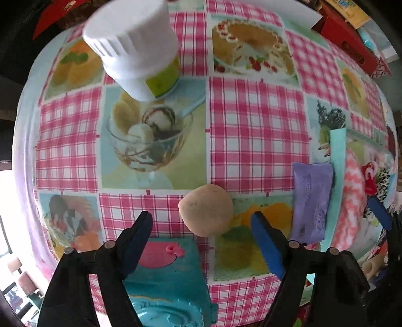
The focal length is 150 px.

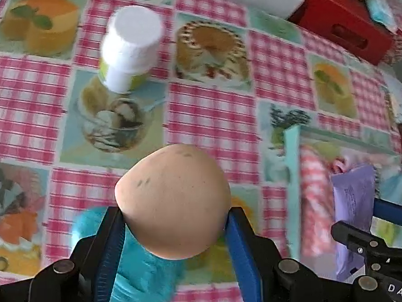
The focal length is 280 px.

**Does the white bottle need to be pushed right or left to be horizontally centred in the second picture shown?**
right

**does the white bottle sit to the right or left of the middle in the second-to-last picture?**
left

